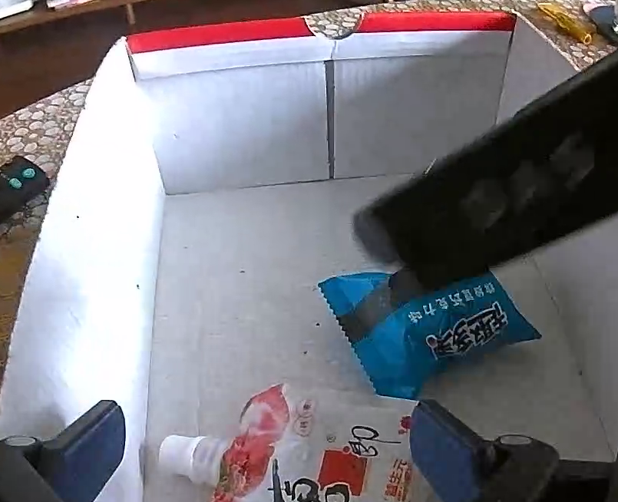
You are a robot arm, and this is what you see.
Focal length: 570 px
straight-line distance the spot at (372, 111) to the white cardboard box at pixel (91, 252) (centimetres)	17
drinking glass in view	No.
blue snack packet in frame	Yes.
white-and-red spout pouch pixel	(314, 475)
